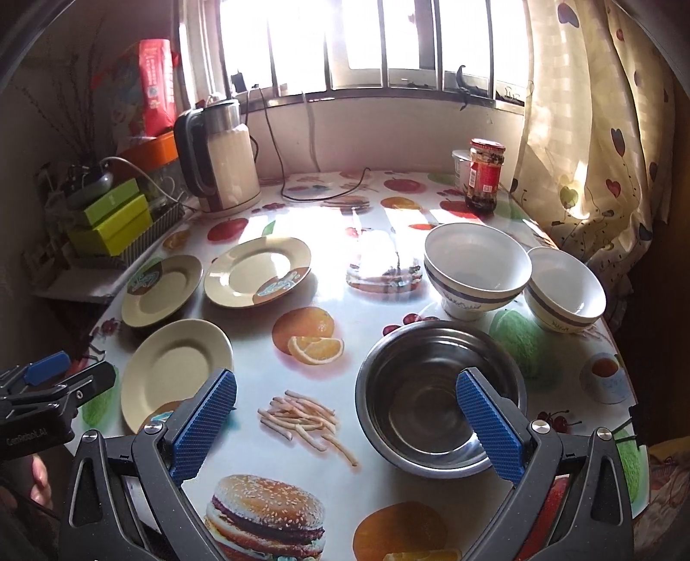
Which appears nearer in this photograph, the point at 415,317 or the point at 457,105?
the point at 415,317

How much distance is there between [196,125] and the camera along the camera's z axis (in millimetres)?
351

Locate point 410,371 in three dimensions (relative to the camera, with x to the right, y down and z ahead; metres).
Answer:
(0.054, 0.064, 0.206)

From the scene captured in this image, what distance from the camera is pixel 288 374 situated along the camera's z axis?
22.9cm

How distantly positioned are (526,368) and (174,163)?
825mm

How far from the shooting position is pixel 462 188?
1.637ft

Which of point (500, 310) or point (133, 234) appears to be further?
point (133, 234)

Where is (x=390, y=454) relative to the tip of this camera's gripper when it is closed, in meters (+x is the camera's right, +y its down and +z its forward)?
(0.027, 0.061, 0.008)

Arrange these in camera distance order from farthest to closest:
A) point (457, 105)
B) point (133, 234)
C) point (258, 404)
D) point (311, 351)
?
point (457, 105), point (133, 234), point (311, 351), point (258, 404)

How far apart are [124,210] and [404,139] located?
0.679m

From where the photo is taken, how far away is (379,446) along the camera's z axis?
5.61 inches

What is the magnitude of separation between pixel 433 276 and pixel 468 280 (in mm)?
64

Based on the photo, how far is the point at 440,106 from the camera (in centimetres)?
50.2

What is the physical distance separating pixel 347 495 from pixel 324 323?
16.7 centimetres

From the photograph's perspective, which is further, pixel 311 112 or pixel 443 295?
pixel 311 112

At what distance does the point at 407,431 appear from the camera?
0.179 metres

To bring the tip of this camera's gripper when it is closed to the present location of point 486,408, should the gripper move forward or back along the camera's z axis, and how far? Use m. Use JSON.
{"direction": "back", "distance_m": 0.051}

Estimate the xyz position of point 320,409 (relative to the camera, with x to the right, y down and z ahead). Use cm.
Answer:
(-2.0, 9.5, 20.2)

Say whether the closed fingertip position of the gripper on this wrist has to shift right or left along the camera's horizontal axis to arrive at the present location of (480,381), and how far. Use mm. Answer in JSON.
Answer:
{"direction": "right", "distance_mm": 52}

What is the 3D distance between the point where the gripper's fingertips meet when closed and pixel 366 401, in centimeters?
5.4

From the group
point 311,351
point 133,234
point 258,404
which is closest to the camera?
point 258,404

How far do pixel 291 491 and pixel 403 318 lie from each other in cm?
19.3

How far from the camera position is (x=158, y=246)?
44.2 centimetres

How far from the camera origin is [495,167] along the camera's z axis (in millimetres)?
372

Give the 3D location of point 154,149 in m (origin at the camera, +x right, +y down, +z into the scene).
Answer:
(-0.460, -0.349, 0.447)

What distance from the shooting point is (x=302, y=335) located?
0.261 meters

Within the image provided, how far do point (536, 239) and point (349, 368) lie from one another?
38.2 centimetres
